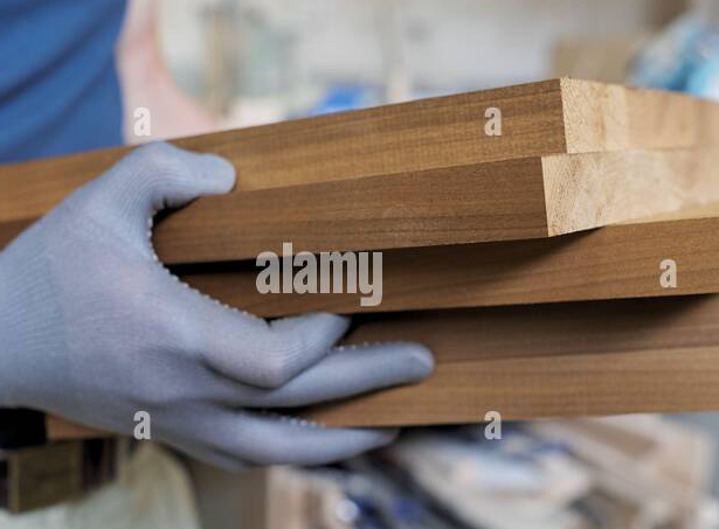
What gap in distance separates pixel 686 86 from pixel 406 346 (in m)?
1.49

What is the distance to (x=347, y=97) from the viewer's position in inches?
65.3

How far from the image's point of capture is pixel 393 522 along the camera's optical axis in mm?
1737

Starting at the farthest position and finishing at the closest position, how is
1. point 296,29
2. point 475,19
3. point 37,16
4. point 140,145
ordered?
point 475,19, point 296,29, point 37,16, point 140,145

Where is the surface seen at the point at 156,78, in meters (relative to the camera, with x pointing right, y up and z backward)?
(-0.22, 0.20, -1.08)

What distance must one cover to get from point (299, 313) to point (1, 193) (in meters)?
0.24

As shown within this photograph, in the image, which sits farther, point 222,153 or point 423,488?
point 423,488

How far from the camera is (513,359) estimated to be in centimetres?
65

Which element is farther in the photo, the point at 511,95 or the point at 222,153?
the point at 222,153

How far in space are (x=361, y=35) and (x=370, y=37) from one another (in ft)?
0.17

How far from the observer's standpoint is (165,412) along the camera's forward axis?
25.6 inches

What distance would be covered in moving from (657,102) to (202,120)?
549mm

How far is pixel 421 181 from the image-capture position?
1.81 feet

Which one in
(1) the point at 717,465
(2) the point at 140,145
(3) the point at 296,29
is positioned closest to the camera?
(2) the point at 140,145

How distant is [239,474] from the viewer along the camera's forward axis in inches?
61.3

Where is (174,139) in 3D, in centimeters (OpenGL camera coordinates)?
(-12, 8, -68)

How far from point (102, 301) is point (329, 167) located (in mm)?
162

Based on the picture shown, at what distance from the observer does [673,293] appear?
1.88 feet

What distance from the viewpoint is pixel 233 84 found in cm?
319

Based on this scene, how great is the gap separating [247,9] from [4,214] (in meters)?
2.77

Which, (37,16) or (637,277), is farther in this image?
(37,16)

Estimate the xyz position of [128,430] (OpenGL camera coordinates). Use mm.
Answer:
(-156, -112, -662)

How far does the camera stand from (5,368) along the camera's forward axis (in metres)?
0.62
